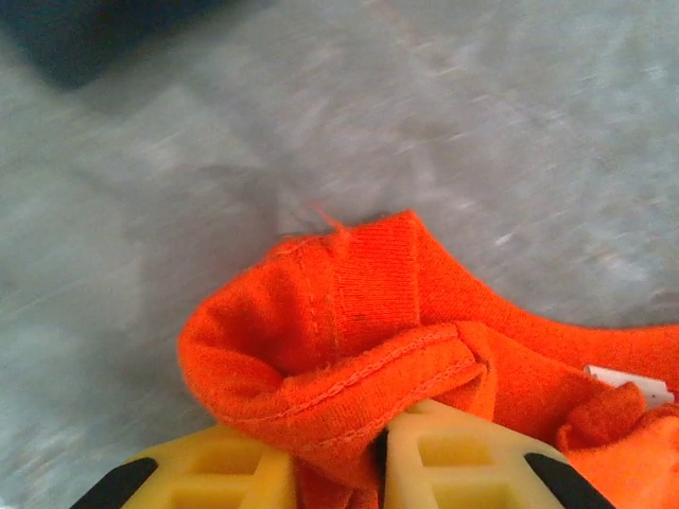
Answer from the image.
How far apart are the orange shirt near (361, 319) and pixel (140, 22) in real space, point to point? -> roughly 7.2 centimeters
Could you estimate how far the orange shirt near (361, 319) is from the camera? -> Around 8.5 centimeters.
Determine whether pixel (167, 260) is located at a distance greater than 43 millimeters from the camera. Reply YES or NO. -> YES
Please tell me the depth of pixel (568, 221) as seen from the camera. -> It's roughly 11.4 centimeters from the lens.
